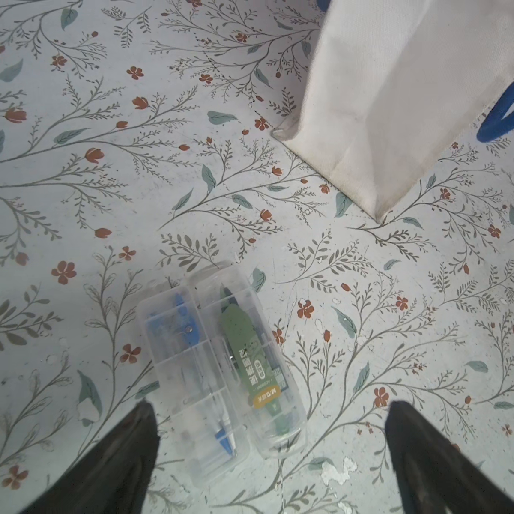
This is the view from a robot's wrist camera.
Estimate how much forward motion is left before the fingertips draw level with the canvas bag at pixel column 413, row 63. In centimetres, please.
~18.1 cm

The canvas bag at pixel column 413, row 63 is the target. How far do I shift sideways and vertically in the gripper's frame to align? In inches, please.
right: 3.8 in, up: 4.3 in

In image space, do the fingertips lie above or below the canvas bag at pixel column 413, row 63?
below

